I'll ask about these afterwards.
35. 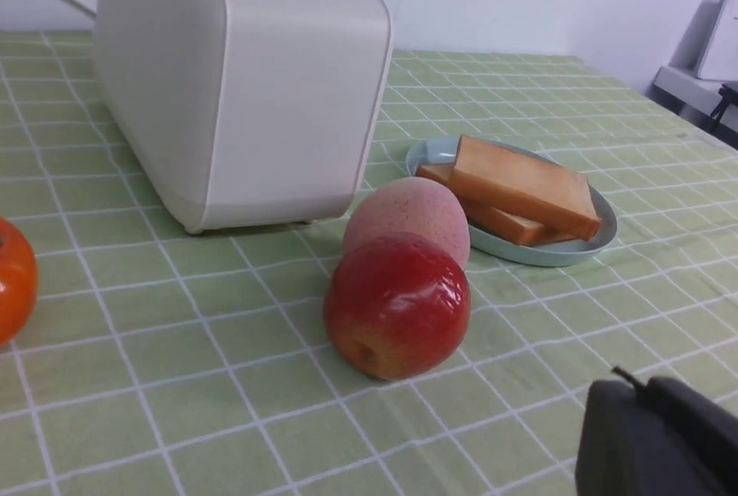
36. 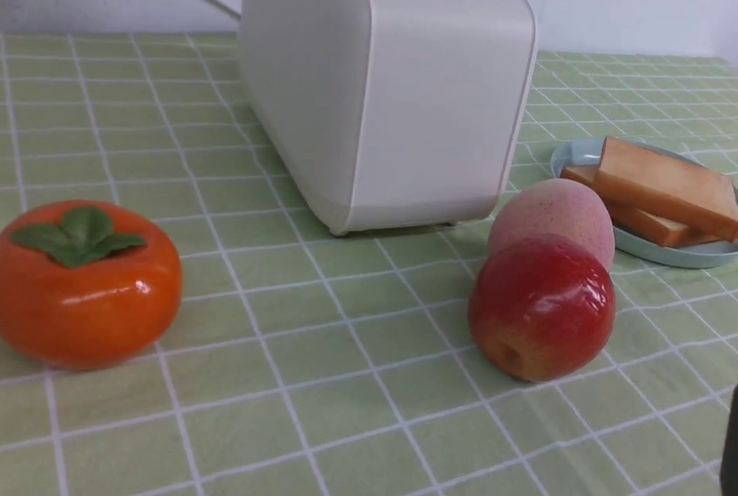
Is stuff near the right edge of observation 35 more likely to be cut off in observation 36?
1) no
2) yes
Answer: 2) yes
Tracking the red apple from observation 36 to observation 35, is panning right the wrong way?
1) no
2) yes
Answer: 2) yes
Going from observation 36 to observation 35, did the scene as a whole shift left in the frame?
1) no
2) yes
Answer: 2) yes
